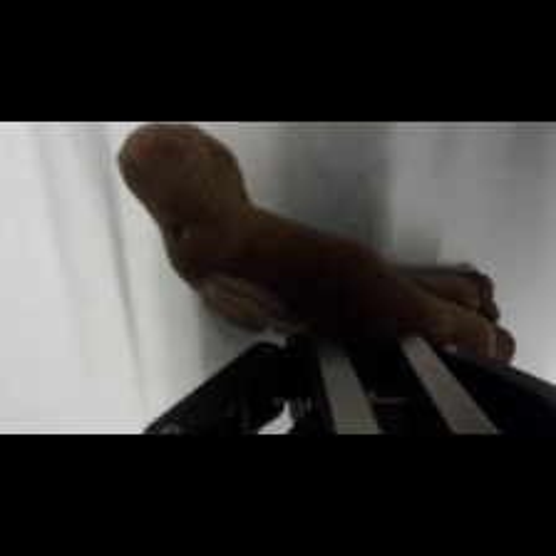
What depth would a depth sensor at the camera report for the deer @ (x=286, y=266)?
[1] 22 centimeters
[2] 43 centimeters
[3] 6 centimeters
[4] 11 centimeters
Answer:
4
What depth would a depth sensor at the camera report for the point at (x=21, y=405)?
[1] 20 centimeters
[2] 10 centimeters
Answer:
1
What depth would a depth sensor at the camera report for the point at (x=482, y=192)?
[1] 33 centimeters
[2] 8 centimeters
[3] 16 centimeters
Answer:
3
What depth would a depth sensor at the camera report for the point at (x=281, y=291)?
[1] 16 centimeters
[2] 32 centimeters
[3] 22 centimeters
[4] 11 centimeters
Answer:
4
